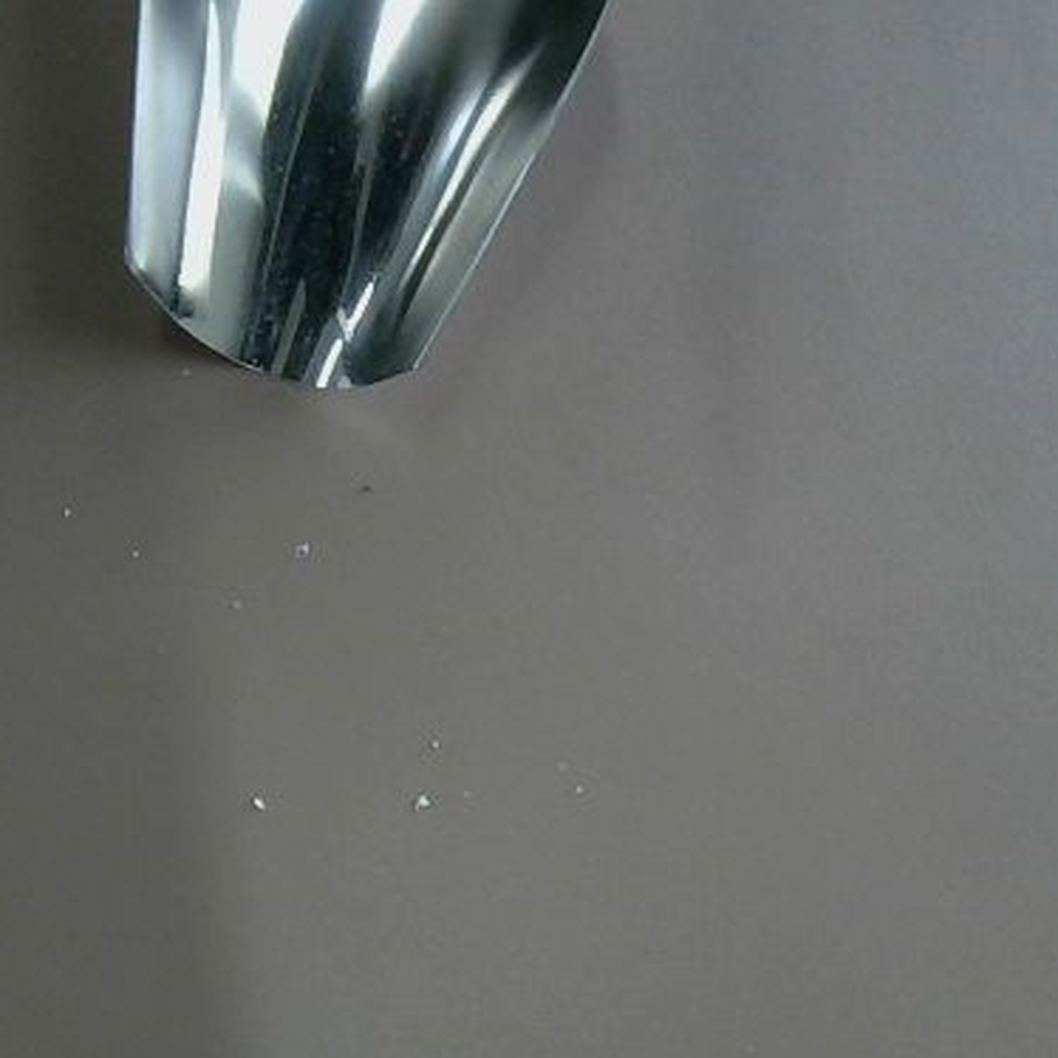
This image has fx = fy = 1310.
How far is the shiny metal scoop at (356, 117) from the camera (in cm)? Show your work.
Actual span ≈ 8.7 cm
Opposite edges: (138, 105), (550, 129)
Span in the image = √((550 − 138)² + (129 − 105)²) = 413 px
Distance from the camera = focal length × actual span / span in the image = 1310 × 8.7 / 413 = 27.6 cm
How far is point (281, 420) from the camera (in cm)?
31.0
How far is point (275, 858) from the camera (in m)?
0.317
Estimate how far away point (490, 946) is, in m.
0.321
